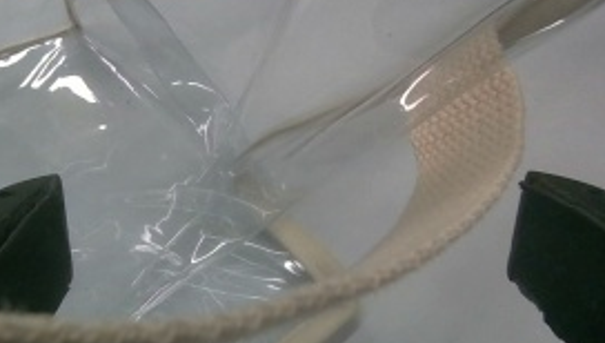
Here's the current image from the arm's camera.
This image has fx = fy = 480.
point (292, 283) rearward offset from the cream strap seen at (457, 139): 0.082 m
distance from camera to point (41, 212): 0.074 m
point (488, 312) vs point (256, 56) nearer: point (488, 312)
